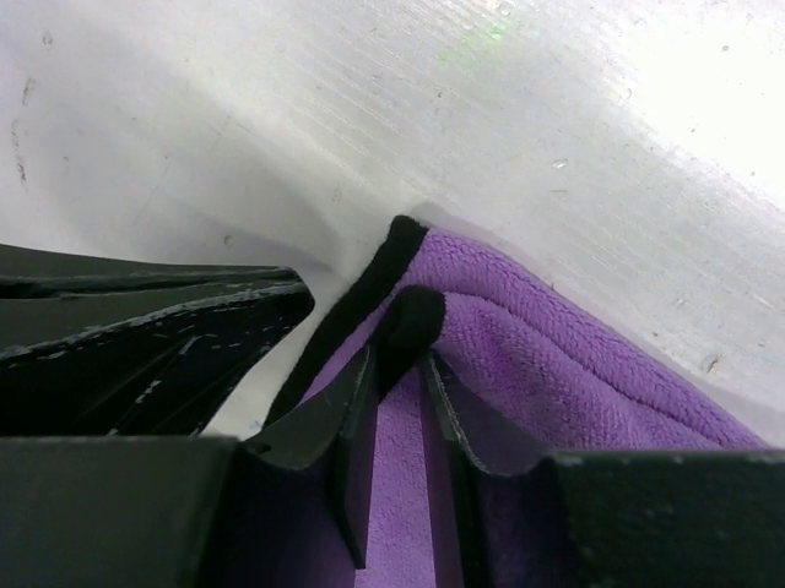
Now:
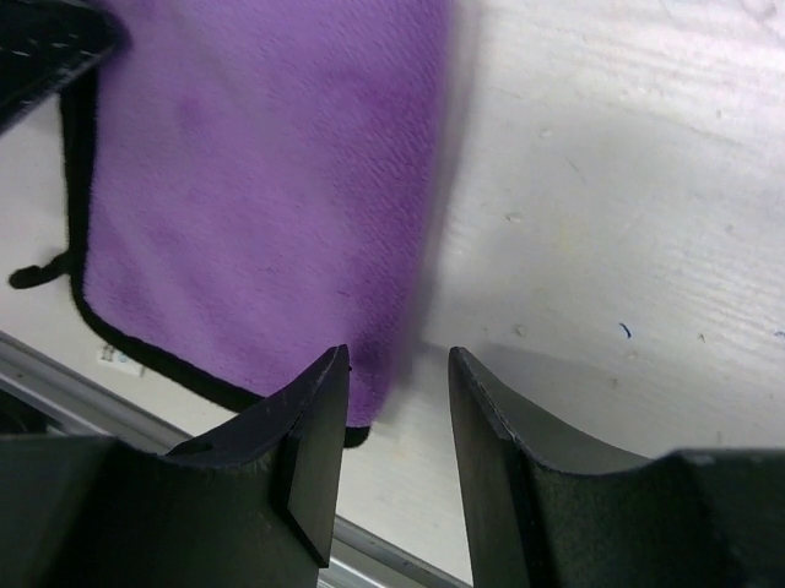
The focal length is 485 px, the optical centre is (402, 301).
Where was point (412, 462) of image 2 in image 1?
out of view
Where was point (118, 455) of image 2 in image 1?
on the gripper
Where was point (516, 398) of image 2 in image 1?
on the gripper
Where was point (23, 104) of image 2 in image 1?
moved
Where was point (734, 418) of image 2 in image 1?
out of view
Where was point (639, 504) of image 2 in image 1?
on the gripper
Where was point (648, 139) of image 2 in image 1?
out of view
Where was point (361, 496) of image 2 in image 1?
out of view
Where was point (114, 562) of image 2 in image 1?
on the gripper
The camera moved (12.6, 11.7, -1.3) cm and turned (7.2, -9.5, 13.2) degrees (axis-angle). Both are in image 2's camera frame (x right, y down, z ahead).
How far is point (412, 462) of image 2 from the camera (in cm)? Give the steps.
Same point in image 1: out of view, so can't triangulate
Estimated depth ≈ 18.7 cm
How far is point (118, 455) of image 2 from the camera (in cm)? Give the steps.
Same point in image 1: it moves with the camera, so can't triangulate
Estimated depth ≈ 3.6 cm
